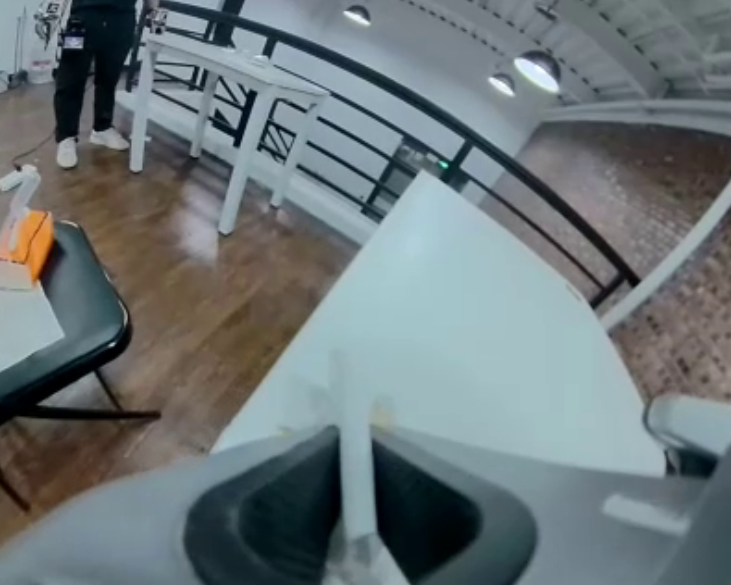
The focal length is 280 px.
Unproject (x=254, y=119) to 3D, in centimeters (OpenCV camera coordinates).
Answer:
(-40.4, -65.4, 89.6)

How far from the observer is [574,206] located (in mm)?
2593

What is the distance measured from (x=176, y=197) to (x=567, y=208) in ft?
6.837

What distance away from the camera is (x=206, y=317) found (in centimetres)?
85.9

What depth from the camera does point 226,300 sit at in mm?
946

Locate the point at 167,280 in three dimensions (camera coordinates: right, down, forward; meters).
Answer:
(-0.713, -0.044, 0.865)

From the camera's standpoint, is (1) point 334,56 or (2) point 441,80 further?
(2) point 441,80

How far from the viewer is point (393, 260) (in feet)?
0.816

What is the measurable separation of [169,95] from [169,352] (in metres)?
2.258

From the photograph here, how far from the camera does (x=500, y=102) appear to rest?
424.8 cm

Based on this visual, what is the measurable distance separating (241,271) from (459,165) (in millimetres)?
1267

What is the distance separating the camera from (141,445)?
1.697 ft

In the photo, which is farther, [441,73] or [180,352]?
[441,73]

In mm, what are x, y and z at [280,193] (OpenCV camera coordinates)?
(-481, -573, 1501)

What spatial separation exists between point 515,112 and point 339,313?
233.89 inches

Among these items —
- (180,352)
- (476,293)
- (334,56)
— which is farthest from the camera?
(334,56)

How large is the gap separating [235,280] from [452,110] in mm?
5164

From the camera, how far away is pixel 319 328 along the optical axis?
14.9cm

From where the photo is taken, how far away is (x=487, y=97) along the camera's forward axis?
424.1 centimetres

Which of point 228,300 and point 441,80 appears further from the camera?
point 441,80

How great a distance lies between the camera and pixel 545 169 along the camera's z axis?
11.551 feet

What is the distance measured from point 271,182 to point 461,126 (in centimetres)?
117.5

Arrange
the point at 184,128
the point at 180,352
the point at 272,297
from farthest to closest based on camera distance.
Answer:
1. the point at 184,128
2. the point at 272,297
3. the point at 180,352
